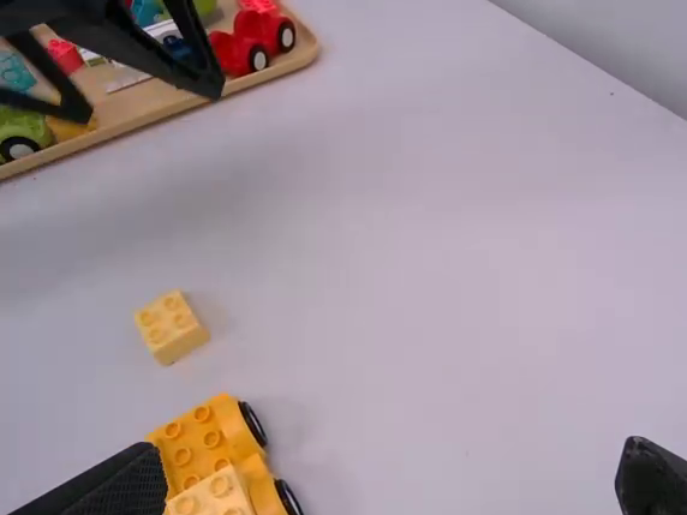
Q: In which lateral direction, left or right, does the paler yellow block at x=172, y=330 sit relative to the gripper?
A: Easy: left.
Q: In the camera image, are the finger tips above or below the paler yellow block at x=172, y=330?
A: In the camera image, the finger tips are below the paler yellow block at x=172, y=330.
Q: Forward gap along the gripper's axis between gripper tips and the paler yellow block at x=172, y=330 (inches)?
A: 6.8 in from the fingertips.
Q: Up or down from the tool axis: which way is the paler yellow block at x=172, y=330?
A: Move down.
